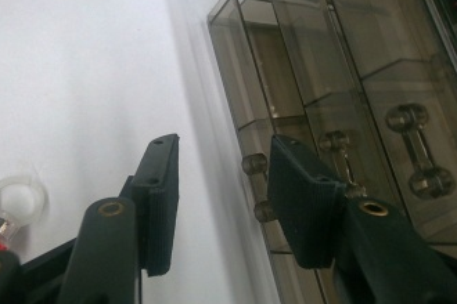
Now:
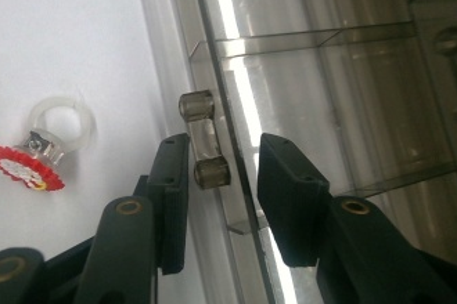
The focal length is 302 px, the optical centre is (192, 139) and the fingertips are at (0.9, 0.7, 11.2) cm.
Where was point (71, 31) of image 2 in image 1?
[31, 116]
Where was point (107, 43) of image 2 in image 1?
[63, 127]
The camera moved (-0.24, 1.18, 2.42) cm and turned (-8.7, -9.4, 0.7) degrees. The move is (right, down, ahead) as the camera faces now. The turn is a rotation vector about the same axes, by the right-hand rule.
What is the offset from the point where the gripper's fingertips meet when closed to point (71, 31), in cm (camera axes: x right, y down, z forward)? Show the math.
Same point in image 1: (31, 116)
Lens distortion: small
Without the rotation = (31, 116) rotated by (8.7, 9.4, -0.7) degrees = (87, 74)
Disparity in y = 74 - 31 = 43 px
Pixels from centre = 74 - 139 = -65 px
Depth = (focal length * move down - pixels from centre * move ahead) / disparity = (302 * 1.18 - (-65) * 2.42) / 43 = (356.36 - (-157.3)) / 43 = 513.66 / 43 = 11.9 cm
Right of the camera = (x - centre x) * depth / focal length = (71 - 192) * 11.9 / 302 = -4.8 cm
Down from the camera = (y - centre y) * depth / focal length = (31 - 139) * 11.9 / 302 = -4.3 cm
From the fingertips = (right, down, depth) - fingertips = (-4.8, -4.3, 11.9) - (0.9, 0.7, 11.2) = (-5.7, -5.0, 0.7) cm
Would closing now pinch that exact spot? no
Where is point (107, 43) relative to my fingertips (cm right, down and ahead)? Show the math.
Same point in image 1: (63, 127)
Lens distortion: small
Without the rotation = (63, 127) rotated by (8.7, 9.4, -0.7) degrees = (116, 83)
Disparity in y = 83 - 43 = 40 px
Pixels from centre = 83 - 139 = -56 px
Depth = (focal length * move down - pixels from centre * move ahead) / disparity = (302 * 1.18 - (-56) * 2.42) / 40 = (356.36 - (-135.52)) / 40 = 491.88 / 40 = 12.3 cm
Right of the camera = (x - centre x) * depth / focal length = (107 - 192) * 12.3 / 302 = -3.5 cm
Down from the camera = (y - centre y) * depth / focal length = (43 - 139) * 12.3 / 302 = -3.9 cm
From the fingertips = (right, down, depth) - fingertips = (-3.5, -3.9, 12.3) - (0.9, 0.7, 11.2) = (-4.4, -4.6, 1.1) cm
Would closing now pinch that exact spot? no
